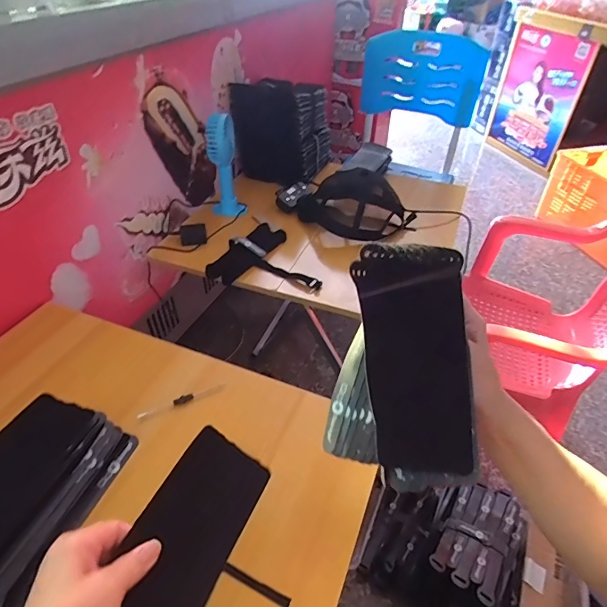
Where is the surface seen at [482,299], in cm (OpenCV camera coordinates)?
(50.9, -1.1, 118.1)

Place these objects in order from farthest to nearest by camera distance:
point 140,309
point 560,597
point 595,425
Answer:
point 595,425 > point 140,309 > point 560,597

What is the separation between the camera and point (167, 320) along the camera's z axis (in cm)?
126.3

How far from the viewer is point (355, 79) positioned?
1493mm

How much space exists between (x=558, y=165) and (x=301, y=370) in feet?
5.94

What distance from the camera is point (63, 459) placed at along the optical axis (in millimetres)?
448

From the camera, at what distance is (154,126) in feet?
2.73

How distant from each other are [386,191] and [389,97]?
0.74 meters

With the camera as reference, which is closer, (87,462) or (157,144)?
(87,462)

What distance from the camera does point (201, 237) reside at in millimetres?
917

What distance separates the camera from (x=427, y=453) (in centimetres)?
36.3

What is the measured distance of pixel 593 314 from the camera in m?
1.04

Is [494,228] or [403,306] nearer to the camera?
[403,306]

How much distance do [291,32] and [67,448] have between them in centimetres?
166.6

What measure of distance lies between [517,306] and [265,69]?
1381mm

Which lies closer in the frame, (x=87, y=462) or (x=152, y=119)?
(x=87, y=462)

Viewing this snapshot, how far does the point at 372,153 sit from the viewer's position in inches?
47.47

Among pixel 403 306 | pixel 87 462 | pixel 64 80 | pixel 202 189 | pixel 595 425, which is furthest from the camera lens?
pixel 595 425

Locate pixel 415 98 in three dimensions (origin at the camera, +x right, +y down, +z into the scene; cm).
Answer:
(39.1, -71.9, 145.7)

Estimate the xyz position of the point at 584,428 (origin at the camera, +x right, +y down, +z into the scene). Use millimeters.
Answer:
(837, 372, 1240)

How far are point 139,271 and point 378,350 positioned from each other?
698 millimetres

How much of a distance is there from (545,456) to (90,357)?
0.59 meters

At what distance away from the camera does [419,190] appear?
1.28 metres
